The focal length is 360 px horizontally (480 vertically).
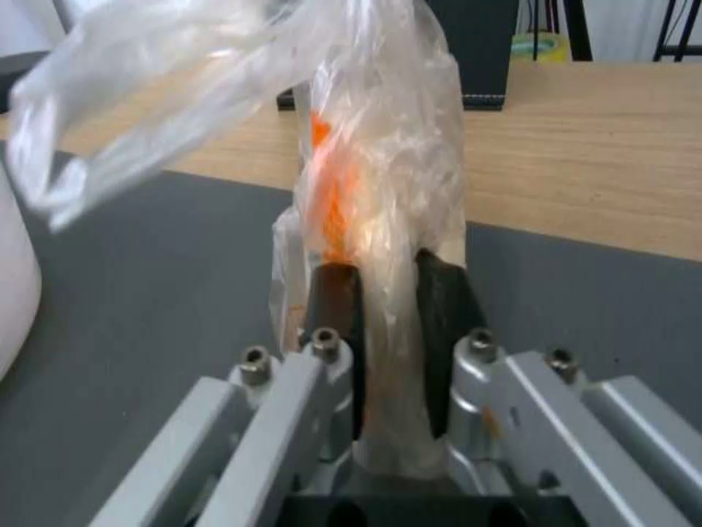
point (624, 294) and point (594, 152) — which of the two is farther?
point (594, 152)

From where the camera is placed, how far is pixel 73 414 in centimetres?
12.1

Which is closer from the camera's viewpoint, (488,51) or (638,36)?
(488,51)

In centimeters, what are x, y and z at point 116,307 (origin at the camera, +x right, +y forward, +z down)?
(-10.4, 15.5, 1.5)

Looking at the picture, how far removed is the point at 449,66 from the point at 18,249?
19.6 centimetres

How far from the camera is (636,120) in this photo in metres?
0.23

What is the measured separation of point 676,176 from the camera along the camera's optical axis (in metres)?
0.18

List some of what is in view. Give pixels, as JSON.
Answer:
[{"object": "small clear bag", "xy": [381, 168]}]

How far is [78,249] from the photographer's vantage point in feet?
0.61

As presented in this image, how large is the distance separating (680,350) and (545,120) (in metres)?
0.16

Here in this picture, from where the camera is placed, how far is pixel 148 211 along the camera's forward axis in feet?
0.68

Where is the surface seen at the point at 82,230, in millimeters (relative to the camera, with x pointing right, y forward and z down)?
(-154, 200, -13)

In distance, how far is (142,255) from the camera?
17.8 centimetres

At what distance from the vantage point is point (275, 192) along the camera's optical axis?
207 millimetres

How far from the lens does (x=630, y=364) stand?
11.3 cm

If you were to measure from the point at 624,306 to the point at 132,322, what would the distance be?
19.3cm

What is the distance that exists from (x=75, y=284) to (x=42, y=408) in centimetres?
5.9
